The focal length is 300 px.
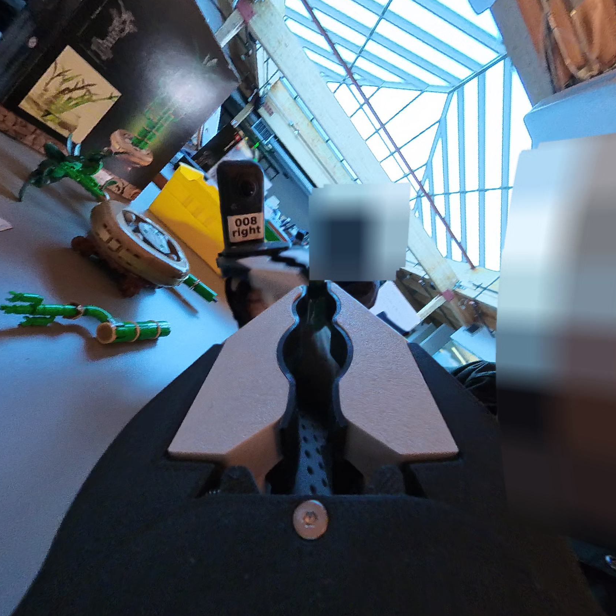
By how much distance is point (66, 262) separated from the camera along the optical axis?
0.270 meters

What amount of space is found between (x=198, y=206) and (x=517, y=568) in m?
0.604

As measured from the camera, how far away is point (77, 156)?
1.079ft

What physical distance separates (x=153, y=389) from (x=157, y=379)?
13 mm

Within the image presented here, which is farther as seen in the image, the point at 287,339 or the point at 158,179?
the point at 158,179

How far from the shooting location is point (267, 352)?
0.092 meters

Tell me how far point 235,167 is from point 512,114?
20.151ft

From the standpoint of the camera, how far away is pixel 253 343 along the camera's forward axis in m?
0.096

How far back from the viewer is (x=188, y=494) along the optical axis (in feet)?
0.189

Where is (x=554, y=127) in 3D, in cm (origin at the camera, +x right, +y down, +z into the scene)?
(161.4, -117.4, 188.8)

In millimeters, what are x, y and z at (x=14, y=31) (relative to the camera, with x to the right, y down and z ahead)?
(-304, -287, 327)

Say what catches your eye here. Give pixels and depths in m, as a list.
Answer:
- yellow bin [188, 205]: 0.554 m
- leafy sprig [66, 170]: 0.313 m
- black set box [100, 56]: 0.348 m
- bent bamboo stalk [98, 313]: 0.233 m
- dark green lego leaf [316, 306]: 0.146 m
- grey table [43, 400]: 0.168 m

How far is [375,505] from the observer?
0.051 m

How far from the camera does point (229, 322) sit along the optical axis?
475 mm

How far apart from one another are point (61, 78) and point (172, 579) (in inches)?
19.10

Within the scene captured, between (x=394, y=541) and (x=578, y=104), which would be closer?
(x=394, y=541)

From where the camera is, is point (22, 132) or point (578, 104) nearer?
point (22, 132)

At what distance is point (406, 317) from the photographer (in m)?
4.394
